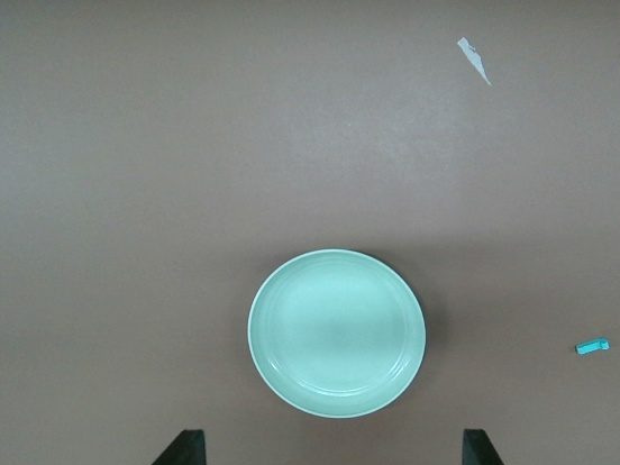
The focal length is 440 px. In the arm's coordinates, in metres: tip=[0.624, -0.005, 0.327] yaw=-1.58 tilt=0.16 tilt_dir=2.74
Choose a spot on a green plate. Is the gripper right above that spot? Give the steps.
Green plate: pixel (335, 326)
Where the gripper would land: (371, 263)
Offset right in the image ≈ -0.043 m
Offset up in the image ≈ -0.076 m
Image right, in the arm's axes = (cos(yaw), sin(yaw)) = (cos(-1.58), sin(-1.58)) = (-0.009, -1.000)
Image up, in the arm's axes = (-sin(yaw), cos(yaw)) = (1.000, -0.009)
Move = offset right × image right + offset up × image up = -0.043 × (-0.009, -1.000) + (-0.076) × (1.000, -0.009) = (-0.076, 0.044) m
Target = tip + move = (0.624, -0.005) + (-0.076, 0.044) = (0.548, 0.039) m
Distance to move = √((-0.076)² + 0.044²) = 0.088 m
Lined up (within 0.02 m)? 0.088 ≥ 0.02, so no
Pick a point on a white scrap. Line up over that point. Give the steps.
White scrap: pixel (470, 51)
Where the gripper would land: (371, 263)
Offset right in the image ≈ 0.103 m
Offset up in the image ≈ 0.216 m
Image right, in the arm's axes = (cos(yaw), sin(yaw)) = (cos(-1.58), sin(-1.58)) = (-0.009, -1.000)
Image up, in the arm's axes = (-sin(yaw), cos(yaw)) = (1.000, -0.009)
Move = offset right × image right + offset up × image up = 0.103 × (-0.009, -1.000) + 0.216 × (1.000, -0.009) = (0.215, -0.105) m
Target = tip + move = (0.624, -0.005) + (0.215, -0.105) = (0.839, -0.110) m
Distance to move = √(0.215² + (-0.105)²) = 0.239 m
Lined up before the move (within 0.02 m)? 0.239 ≥ 0.02, so no
